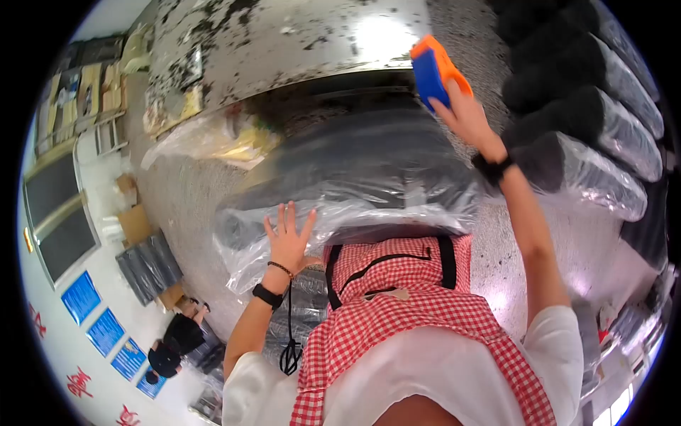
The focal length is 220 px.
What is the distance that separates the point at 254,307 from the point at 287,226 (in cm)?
18.2

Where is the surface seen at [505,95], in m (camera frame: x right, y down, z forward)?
(0.887, -0.710, 0.856)

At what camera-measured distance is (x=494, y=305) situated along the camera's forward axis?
1.579 metres

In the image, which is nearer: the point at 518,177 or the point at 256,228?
the point at 518,177

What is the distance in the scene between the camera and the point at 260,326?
1.115 feet

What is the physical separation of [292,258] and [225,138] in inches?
28.20

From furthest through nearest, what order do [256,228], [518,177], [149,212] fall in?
[149,212]
[256,228]
[518,177]

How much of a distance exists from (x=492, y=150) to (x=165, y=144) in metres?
0.924

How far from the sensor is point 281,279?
1.302 ft

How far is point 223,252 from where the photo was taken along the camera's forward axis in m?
0.554

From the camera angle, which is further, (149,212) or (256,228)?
(149,212)

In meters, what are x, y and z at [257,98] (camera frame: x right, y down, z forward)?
(-0.600, -0.781, 1.148)

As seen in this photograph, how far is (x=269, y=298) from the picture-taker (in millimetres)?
379

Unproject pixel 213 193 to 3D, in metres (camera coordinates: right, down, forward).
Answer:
(-1.161, -0.229, 1.577)

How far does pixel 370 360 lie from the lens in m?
0.185

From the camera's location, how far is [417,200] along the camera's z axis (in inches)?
17.36

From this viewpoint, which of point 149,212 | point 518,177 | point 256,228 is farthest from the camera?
point 149,212

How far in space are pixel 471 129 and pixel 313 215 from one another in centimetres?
34.7

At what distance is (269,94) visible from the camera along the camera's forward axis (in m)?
1.122

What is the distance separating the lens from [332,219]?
47.8cm

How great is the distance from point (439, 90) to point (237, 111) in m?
0.834

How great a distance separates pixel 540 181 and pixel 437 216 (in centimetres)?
43.0
